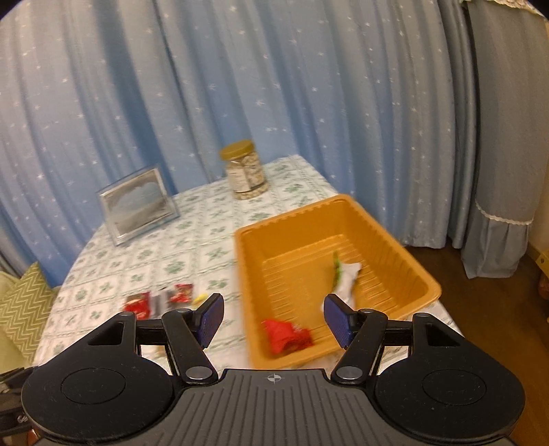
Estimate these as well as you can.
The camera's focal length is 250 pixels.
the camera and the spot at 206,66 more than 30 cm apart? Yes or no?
yes
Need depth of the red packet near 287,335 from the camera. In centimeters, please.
The z-distance from the camera to the red packet near 287,335 is 28.0 cm.
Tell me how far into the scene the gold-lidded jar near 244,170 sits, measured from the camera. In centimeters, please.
The estimated depth of the gold-lidded jar near 244,170 from the camera is 64.4 cm.
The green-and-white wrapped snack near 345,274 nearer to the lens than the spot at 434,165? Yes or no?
yes
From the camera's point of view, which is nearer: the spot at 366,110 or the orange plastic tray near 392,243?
Of the spot at 366,110 and the orange plastic tray near 392,243, the camera is closer to the orange plastic tray near 392,243.
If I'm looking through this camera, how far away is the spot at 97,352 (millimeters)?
Along the camera's viewing axis, the spot at 97,352 is 56 mm out.
